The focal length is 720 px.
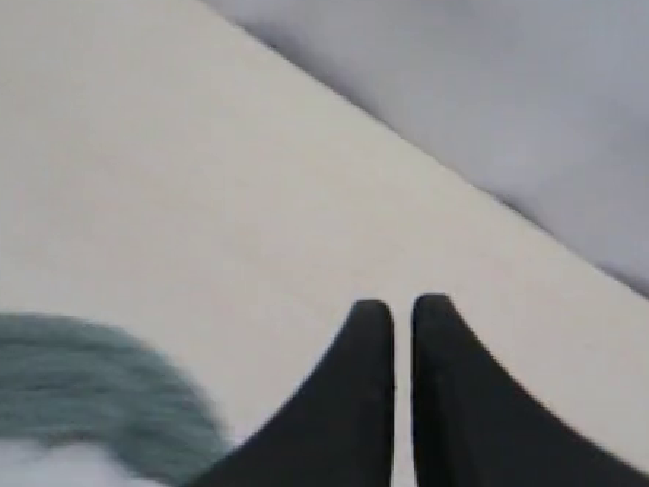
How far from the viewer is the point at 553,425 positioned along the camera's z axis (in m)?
0.076

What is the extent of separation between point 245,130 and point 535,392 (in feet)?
0.833

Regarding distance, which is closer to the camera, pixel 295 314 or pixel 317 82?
pixel 295 314

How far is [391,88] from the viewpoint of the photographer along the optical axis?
1.638ft

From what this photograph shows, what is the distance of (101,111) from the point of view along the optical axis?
17.67 inches

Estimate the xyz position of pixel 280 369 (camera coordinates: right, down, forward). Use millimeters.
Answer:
(-24, 70, 410)

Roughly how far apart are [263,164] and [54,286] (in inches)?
5.80

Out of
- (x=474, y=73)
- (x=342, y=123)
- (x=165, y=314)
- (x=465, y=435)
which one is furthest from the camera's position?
(x=342, y=123)

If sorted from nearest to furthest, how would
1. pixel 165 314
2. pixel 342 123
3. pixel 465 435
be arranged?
pixel 465 435, pixel 165 314, pixel 342 123

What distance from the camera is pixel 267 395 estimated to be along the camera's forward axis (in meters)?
0.399

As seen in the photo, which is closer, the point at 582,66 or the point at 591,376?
the point at 582,66

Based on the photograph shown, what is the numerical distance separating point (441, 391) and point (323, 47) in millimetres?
446

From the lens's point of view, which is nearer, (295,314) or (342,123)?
(295,314)

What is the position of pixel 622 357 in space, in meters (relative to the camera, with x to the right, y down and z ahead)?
(0.208, 0.080, 0.500)

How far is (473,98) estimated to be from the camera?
47.1cm

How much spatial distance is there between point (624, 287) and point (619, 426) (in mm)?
108

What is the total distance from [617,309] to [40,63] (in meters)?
0.425

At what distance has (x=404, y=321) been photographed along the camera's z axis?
0.119 m

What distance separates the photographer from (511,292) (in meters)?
0.491

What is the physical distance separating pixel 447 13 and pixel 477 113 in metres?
0.076

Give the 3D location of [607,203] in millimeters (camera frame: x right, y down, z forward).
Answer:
(196, -27, 487)

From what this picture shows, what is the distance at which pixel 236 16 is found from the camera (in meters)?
0.521

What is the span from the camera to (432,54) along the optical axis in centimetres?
46.1
